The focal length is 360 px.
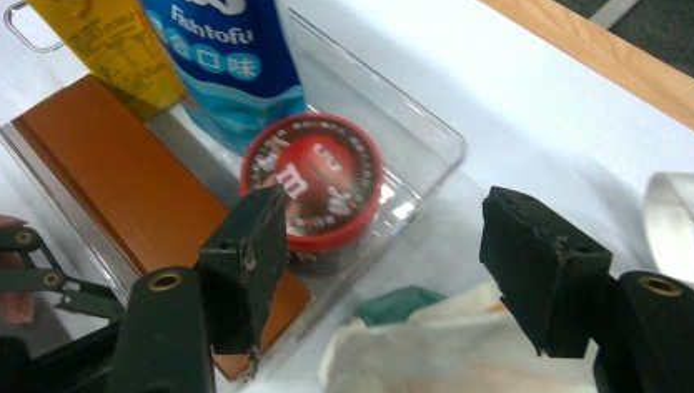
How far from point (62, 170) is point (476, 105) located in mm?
268

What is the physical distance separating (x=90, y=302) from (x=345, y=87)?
0.212 m

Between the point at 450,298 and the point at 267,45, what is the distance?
161mm

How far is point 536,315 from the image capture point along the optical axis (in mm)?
76

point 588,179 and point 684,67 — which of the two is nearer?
point 588,179

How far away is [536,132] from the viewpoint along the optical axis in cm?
26.8

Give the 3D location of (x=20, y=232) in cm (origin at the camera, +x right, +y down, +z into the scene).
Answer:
(-14.8, 1.6, 16.4)

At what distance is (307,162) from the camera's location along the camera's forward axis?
16.4cm

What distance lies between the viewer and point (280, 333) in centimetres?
15.2

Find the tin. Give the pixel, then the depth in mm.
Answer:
[318,182], 161 mm

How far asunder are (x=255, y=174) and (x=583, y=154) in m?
0.235

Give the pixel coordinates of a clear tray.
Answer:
(430, 137)

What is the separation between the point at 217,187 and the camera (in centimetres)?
24.5

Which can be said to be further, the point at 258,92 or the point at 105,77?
the point at 105,77

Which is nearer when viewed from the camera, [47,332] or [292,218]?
[292,218]

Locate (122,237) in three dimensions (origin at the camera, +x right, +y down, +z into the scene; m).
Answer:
(-0.105, 0.019, 0.169)

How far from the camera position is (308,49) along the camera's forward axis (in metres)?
0.295

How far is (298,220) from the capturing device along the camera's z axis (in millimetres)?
155

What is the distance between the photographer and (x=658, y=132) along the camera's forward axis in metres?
0.269
